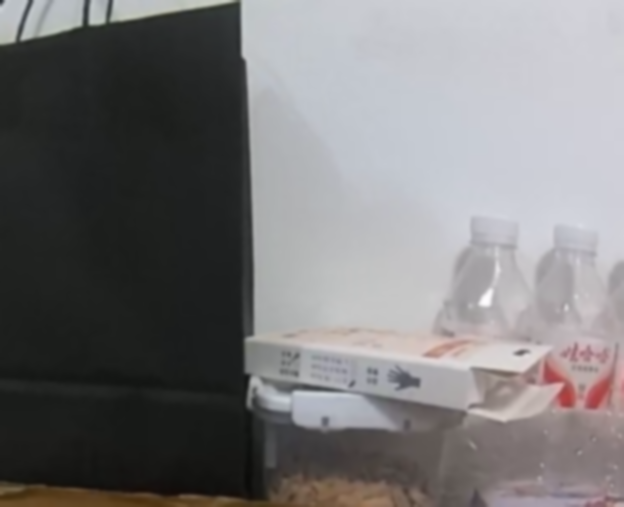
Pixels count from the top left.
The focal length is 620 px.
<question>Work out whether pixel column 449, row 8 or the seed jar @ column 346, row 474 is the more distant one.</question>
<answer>pixel column 449, row 8</answer>
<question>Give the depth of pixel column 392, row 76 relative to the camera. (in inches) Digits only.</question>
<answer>16.5</answer>
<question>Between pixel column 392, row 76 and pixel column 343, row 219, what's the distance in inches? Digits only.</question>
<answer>4.3</answer>
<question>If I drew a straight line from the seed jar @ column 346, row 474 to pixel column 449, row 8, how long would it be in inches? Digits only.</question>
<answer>12.9</answer>
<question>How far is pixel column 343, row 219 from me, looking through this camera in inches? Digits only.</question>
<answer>16.6</answer>
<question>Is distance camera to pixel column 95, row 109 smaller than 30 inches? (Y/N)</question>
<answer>Y</answer>
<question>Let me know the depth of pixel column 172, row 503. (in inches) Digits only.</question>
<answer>11.3</answer>
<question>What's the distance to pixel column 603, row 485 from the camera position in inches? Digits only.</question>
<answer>14.2</answer>
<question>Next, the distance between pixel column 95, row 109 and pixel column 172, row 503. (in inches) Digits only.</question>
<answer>8.2</answer>
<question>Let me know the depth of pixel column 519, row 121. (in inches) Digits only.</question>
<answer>16.6</answer>
